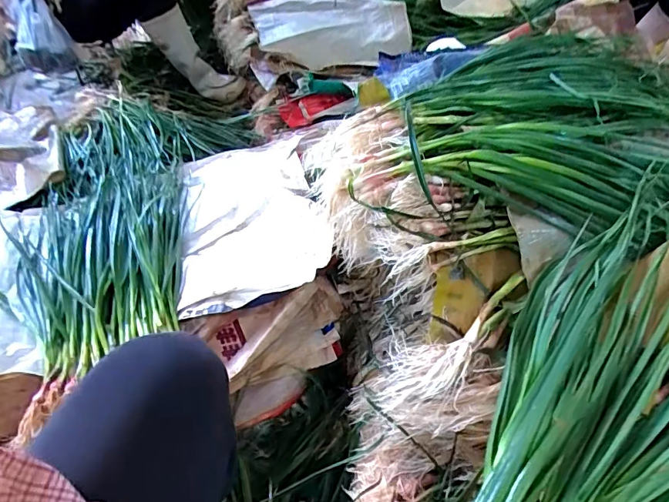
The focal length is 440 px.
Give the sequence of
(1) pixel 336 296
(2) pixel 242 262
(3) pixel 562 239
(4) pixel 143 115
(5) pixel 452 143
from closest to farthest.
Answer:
1. (3) pixel 562 239
2. (5) pixel 452 143
3. (1) pixel 336 296
4. (2) pixel 242 262
5. (4) pixel 143 115

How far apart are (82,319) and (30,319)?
0.094 metres

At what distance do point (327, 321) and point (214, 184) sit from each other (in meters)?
0.444

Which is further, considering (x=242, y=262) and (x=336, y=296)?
(x=242, y=262)

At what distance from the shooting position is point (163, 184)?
91.8 cm

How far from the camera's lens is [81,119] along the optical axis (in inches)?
45.96

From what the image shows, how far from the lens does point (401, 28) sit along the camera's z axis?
149.2 cm

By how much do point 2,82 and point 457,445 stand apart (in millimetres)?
1759

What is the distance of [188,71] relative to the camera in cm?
137.8

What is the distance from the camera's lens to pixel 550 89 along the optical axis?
0.677 meters

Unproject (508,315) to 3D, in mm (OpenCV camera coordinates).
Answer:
(203, 75, 517)

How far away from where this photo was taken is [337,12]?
1.554m

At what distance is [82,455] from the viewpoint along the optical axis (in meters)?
0.359

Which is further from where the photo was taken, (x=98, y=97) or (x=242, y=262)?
(x=98, y=97)

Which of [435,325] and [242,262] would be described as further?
[242,262]

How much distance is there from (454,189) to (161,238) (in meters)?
0.539

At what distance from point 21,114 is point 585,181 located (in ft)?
4.861

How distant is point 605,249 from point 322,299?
387mm

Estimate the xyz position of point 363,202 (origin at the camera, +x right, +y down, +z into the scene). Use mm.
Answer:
(37, -61, 565)

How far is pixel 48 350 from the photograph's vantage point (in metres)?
0.671

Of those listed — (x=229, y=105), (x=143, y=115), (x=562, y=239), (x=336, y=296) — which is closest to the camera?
(x=562, y=239)

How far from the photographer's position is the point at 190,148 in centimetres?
103.3

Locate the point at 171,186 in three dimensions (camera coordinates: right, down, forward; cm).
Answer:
(-33.6, -13.3, 91.2)
